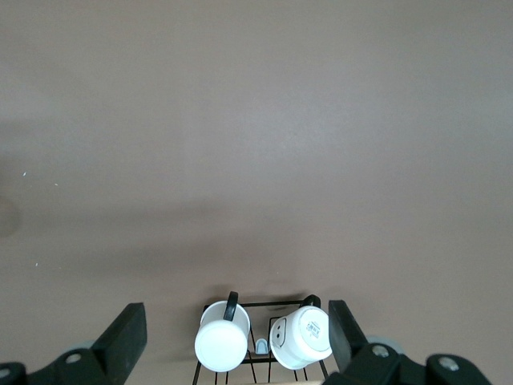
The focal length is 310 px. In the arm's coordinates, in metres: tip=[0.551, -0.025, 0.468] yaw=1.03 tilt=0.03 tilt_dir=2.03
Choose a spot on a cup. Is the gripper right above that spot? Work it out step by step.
Cup: at (221, 337)
Where the gripper would land: (247, 202)
Error right in the picture ≈ -0.043 m
Error up in the picture ≈ -0.202 m
Picture right, in the arm's axes = (cos(yaw), sin(yaw)) = (cos(1.03), sin(1.03)) = (0.515, 0.857)
Picture up, in the arm's axes = (-sin(yaw), cos(yaw)) = (-0.857, 0.515)
Move = error right × picture right + error up × picture up = -0.043 × (0.515, 0.857) + (-0.202) × (-0.857, 0.515) = (0.151, -0.141) m
Target = tip + move = (0.551, -0.025) + (0.151, -0.141) = (0.702, -0.166) m
Distance to move = √(0.151² + (-0.141)²) = 0.207 m
Lined up (within 0.02 m)? 0.207 ≥ 0.02, so no
